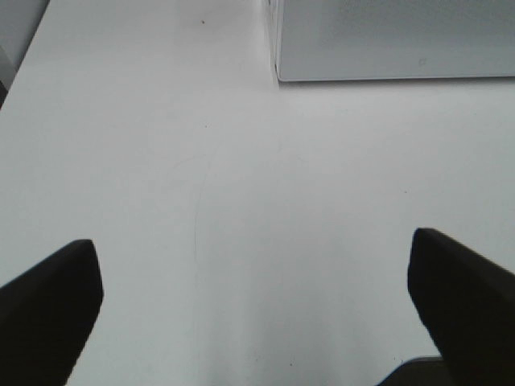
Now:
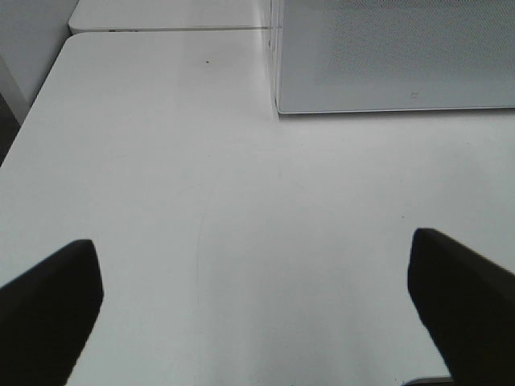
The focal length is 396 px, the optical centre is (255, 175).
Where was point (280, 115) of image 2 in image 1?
[280, 83]
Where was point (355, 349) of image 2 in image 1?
[354, 328]
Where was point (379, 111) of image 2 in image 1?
[385, 78]
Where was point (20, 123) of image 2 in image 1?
[6, 89]
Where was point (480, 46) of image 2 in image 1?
[497, 8]
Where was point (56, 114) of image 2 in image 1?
[43, 78]
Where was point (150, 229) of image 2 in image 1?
[143, 203]
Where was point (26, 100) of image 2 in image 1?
[11, 62]
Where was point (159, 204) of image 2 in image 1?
[153, 176]
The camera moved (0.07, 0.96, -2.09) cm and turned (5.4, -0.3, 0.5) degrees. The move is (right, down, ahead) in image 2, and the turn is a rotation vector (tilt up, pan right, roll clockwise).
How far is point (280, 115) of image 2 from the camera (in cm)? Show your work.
Match in image 1: (280, 83)
Lens distortion: small
Without the rotation = (280, 83) rotated by (-5.4, 0.3, -0.5) degrees = (281, 121)
Shift in y = 121 - 115 = 6 px, too small to triangulate
Estimated depth ≈ 54.9 cm
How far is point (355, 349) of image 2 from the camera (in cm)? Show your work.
Match in image 1: (354, 328)
Lens distortion: small
Without the rotation = (354, 328) rotated by (-5.4, 0.3, -0.5) degrees = (362, 372)
Shift in y = 372 - 349 = 23 px
Pixels from centre = 372 - 175 = 197 px
Depth = (focal length * move down - pixels from centre * move ahead) / shift = (396 * 0.96 - 197 * (-2.09)) / 23 = (380.16 - (-411.73)) / 23 = 791.89 / 23 = 34.4 cm
